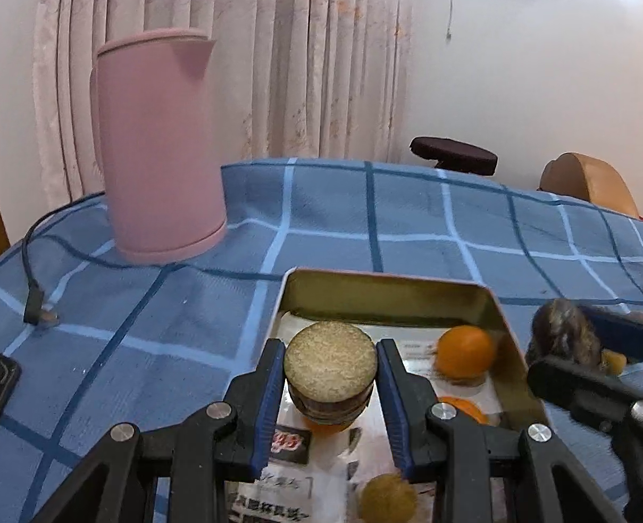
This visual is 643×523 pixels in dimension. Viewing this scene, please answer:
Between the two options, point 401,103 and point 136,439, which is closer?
point 136,439

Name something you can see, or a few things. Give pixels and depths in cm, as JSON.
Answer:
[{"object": "pink kettle", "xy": [159, 147], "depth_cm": 25.8}, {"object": "metal tin", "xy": [392, 281], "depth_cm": 22.6}, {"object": "blue checked cloth", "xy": [377, 216], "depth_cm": 39.1}, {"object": "small brownish fruit", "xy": [387, 503], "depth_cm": 11.1}]

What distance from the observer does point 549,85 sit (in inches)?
68.33

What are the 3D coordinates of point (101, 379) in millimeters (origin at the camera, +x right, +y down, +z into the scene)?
(-149, 79, 173)

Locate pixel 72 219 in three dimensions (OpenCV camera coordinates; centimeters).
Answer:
(-32.2, -5.5, 33.1)

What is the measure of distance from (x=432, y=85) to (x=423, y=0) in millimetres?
761

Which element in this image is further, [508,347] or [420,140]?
[420,140]

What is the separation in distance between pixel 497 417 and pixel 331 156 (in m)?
1.710

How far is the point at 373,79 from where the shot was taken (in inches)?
74.85

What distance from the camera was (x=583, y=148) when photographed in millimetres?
1791

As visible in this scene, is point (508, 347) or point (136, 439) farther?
point (508, 347)

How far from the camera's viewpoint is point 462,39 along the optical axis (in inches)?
75.57

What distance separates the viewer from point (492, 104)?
81.14 inches

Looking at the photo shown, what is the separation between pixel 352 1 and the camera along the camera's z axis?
1.353m

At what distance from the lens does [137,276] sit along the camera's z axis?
0.919ft

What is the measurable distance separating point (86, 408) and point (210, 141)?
0.868ft

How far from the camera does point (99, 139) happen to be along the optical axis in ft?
0.825

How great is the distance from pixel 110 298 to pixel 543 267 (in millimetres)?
473
